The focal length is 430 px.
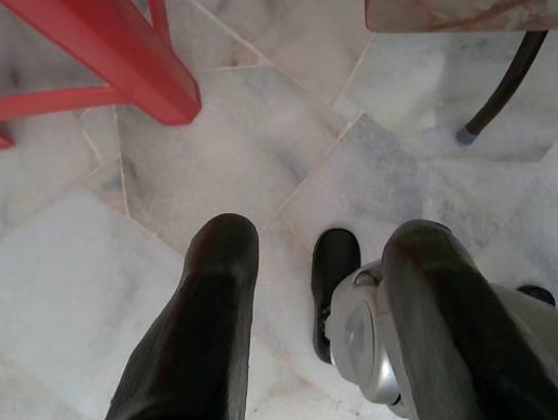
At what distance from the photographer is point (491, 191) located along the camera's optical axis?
2.062ft

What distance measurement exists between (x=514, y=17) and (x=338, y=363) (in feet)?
1.064

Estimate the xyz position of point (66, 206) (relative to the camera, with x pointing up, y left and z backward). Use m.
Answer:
(0.005, 0.325, -0.650)

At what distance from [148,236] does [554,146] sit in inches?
24.80

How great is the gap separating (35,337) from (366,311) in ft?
1.899

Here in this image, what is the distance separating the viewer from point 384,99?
0.637 m

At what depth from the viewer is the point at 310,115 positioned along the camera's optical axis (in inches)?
25.28

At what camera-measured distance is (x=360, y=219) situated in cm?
63.6

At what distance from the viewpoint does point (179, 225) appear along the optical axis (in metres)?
0.644

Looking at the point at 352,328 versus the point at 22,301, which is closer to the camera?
the point at 352,328

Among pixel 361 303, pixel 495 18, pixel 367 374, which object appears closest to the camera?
pixel 367 374

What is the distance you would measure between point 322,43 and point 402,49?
0.393ft

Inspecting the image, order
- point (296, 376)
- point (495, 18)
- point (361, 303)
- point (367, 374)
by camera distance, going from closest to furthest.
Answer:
point (367, 374), point (361, 303), point (495, 18), point (296, 376)

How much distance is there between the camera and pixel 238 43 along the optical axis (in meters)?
0.648

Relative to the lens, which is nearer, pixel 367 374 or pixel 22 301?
pixel 367 374

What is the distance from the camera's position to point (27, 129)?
2.145 feet

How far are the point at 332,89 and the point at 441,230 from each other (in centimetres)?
57.7

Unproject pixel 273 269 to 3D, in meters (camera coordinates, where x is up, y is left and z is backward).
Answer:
(-0.090, 0.008, -0.638)

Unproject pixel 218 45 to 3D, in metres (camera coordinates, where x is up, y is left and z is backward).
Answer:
(0.249, 0.092, -0.649)

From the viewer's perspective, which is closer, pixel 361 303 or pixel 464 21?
pixel 361 303

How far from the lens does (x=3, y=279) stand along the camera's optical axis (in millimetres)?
652

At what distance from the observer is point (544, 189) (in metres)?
0.626

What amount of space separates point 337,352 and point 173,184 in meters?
0.391
